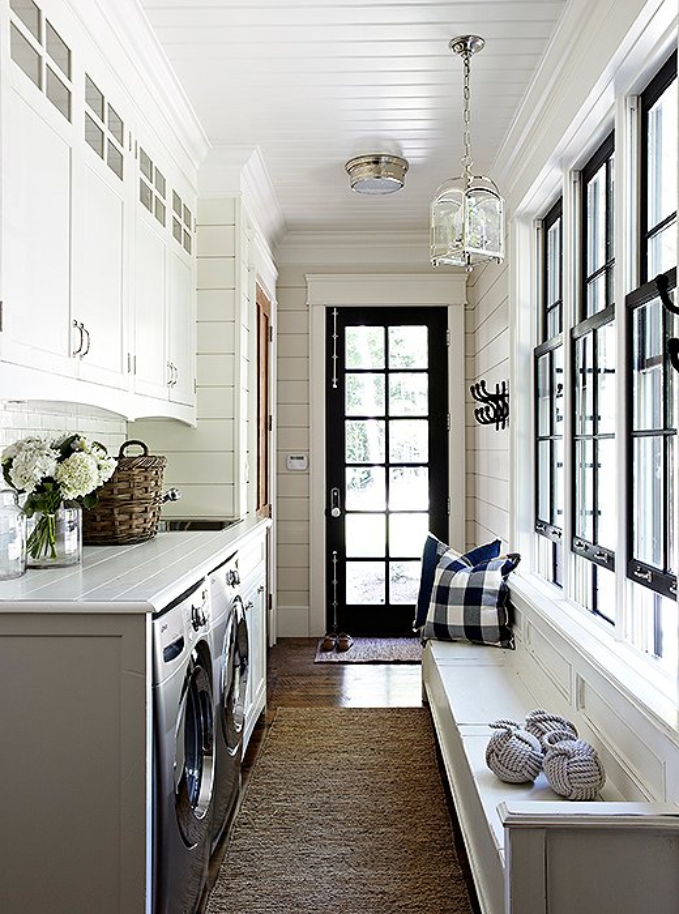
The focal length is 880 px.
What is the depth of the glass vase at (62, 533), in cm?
244.7
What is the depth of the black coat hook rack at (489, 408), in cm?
447.3
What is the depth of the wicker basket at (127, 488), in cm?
301.6
